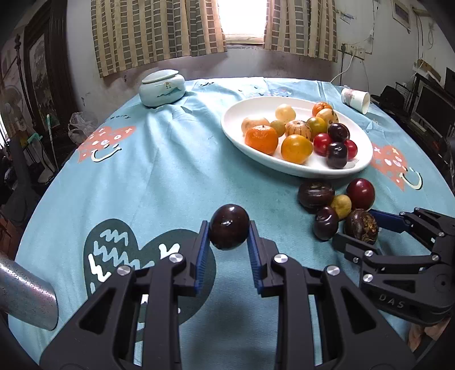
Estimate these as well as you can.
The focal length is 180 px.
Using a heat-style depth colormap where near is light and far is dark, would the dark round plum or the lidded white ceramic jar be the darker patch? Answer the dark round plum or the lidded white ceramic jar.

the lidded white ceramic jar

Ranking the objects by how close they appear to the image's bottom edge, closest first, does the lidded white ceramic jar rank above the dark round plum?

no

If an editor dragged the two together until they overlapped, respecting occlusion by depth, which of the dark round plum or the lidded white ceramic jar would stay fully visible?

the dark round plum

